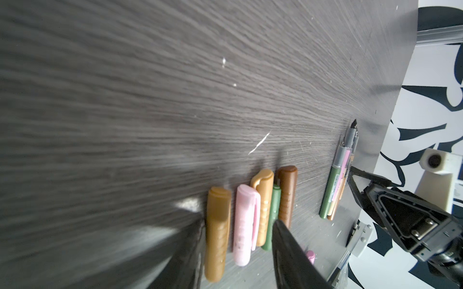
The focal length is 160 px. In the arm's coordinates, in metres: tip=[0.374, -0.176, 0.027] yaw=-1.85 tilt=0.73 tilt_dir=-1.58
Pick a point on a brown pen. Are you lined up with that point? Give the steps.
Brown pen: at (287, 173)
Where the gripper would land, going straight down: (230, 225)
Gap right in the picture ≈ 0.055 m
Gap up in the picture ≈ 0.015 m
Picture right, in the arm's axes = (cos(yaw), sin(yaw)) = (cos(-1.85), sin(-1.85)) = (-0.276, -0.961)
Picture up, in the arm's axes = (-sin(yaw), cos(yaw)) = (0.961, -0.276)
Move = gap right × picture right + gap up × picture up = 0.055 × (-0.276, -0.961) + 0.015 × (0.961, -0.276) = (-0.001, -0.057) m
Target = tip + move = (0.374, -0.176) + (-0.001, -0.057) = (0.373, -0.233) m
Distance to move = √((-0.001)² + (-0.057)²) = 0.057 m
Lined up (within 0.02 m)? 0.057 ≥ 0.02, so no
